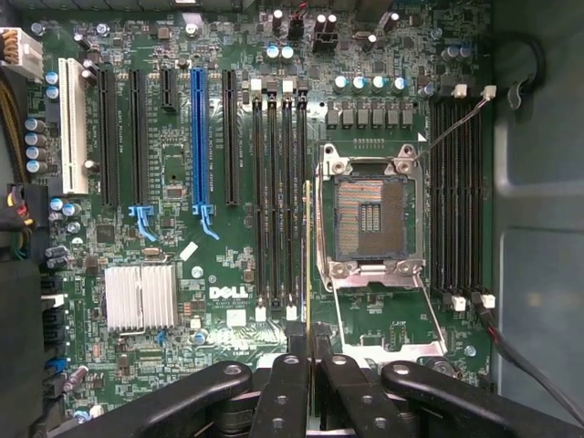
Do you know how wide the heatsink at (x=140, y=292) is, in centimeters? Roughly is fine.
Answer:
5 centimeters.
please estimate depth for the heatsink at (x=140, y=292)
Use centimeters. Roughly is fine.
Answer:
24 centimeters.
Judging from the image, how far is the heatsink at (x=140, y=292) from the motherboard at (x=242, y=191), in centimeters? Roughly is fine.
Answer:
10 centimeters.
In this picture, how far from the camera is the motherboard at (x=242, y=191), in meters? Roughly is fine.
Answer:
0.25 meters.
